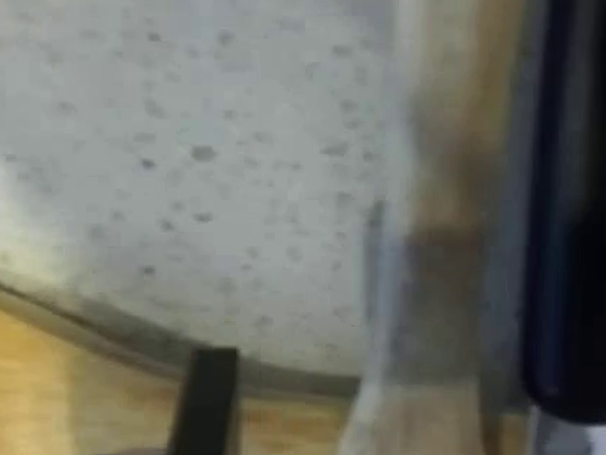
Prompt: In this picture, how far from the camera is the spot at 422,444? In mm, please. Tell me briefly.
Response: Roughly 214 mm.

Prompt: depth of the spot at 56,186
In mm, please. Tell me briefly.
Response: 190 mm or so.

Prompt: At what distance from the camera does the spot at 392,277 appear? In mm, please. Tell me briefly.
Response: Somewhere near 205 mm.

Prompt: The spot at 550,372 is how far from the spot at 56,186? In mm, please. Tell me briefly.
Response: About 99 mm, straight-line.

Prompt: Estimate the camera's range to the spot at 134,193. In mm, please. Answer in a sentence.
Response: It's about 193 mm away.

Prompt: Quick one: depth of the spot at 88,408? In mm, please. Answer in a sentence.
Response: It's 201 mm away.

